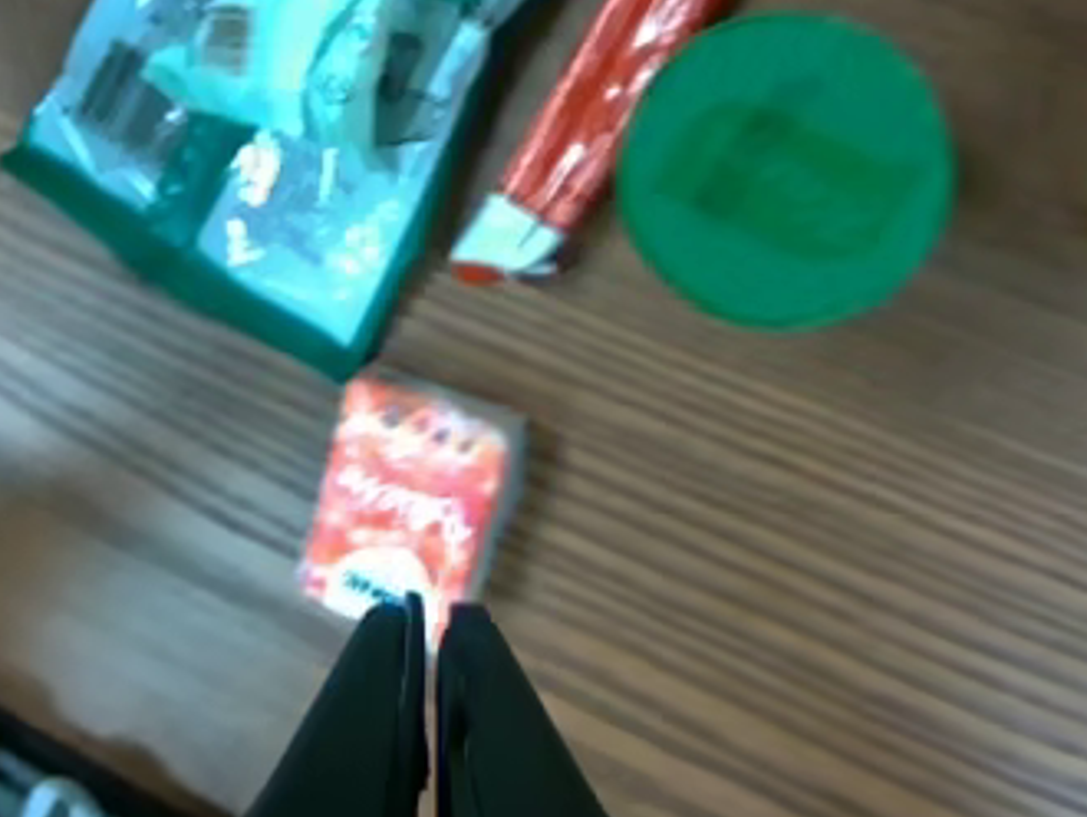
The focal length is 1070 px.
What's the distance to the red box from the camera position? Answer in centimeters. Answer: 31.7 cm
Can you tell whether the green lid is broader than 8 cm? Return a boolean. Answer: False
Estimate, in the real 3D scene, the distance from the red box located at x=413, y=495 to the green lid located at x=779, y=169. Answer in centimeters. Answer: 15.2 cm
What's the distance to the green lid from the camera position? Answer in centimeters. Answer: 21.9 cm
